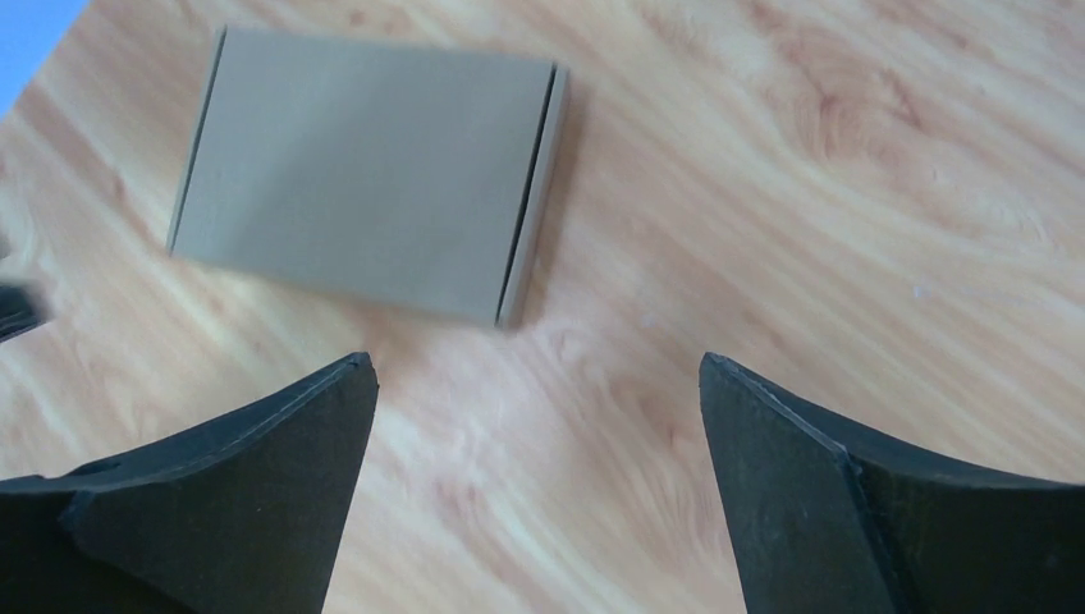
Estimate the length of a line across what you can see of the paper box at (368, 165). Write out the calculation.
Physical size ≈ 13.0 cm
Edge pixels: (341, 290), (395, 46)
Size in the image = √((395 - 341)² + (290 - 46)²) = 250 px
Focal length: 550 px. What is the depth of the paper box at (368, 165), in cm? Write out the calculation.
Depth = focal length × physical size / size in the image = 550 × 13.0 / 250 = 28.6 cm
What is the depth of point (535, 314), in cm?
29.1
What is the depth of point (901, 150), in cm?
26.2
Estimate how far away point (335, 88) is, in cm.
28.9
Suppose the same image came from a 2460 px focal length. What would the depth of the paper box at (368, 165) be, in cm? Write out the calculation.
Depth = focal length × physical size / size in the image = 2460 × 13.0 / 250 = 127.9 cm
